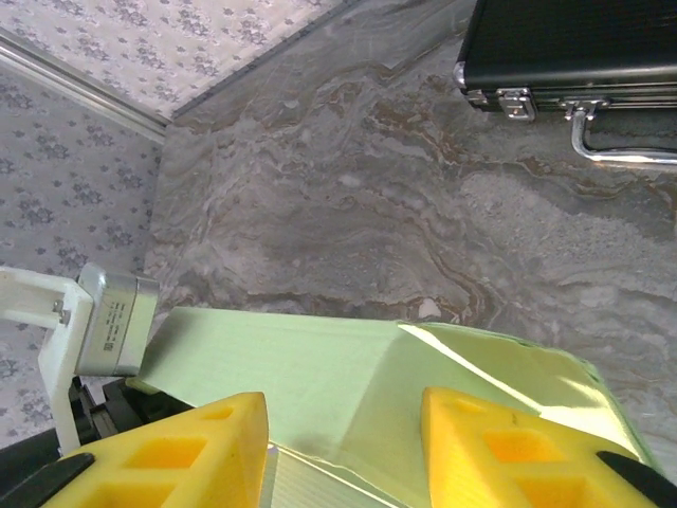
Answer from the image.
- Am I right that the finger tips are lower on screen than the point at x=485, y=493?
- No.
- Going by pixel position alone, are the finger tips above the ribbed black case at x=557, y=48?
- No.
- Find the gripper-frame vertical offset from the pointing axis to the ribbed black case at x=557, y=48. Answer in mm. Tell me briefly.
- It's 81 millimeters up.
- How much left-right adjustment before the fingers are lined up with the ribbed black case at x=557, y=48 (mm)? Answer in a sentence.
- Compared with the fingertips, the ribbed black case at x=557, y=48 sits off to the side by 158 millimeters right.
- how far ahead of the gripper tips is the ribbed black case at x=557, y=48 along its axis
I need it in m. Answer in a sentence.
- The gripper's remaining advance to be level with the ribbed black case at x=557, y=48 is 0.261 meters.
